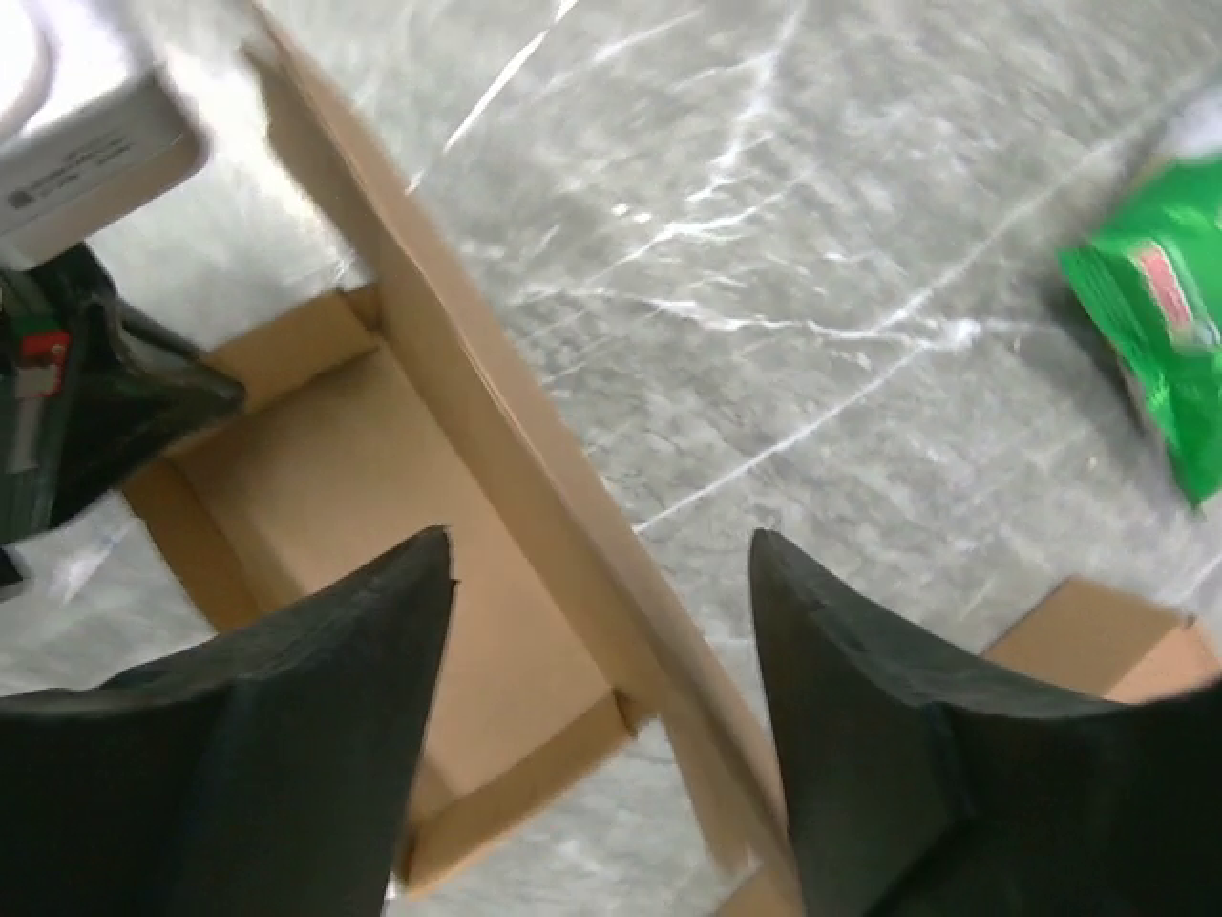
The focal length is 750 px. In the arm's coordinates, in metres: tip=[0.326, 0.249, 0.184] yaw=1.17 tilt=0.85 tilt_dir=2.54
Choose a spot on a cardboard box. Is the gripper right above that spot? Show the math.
Cardboard box: pixel (1096, 640)
Spot straight below the gripper: (527, 480)
Gap right in the picture ≈ 0.256 m
Gap up in the picture ≈ -0.075 m
Picture right, in the arm's axes = (cos(yaw), sin(yaw)) = (cos(1.17), sin(1.17)) = (0.390, 0.921)
Picture up, in the arm's axes = (-sin(yaw), cos(yaw)) = (-0.921, 0.390)
Move = gap right · picture right + gap up · picture up = 0.256 · (0.390, 0.921) + (-0.075) · (-0.921, 0.390) = (0.169, 0.207) m
Target = tip + move = (0.326, 0.249) + (0.169, 0.207) = (0.495, 0.456) m
Length of the move = √(0.169² + 0.207²) = 0.267 m
Lined up (within 0.02 m)? 0.267 ≥ 0.02, so no
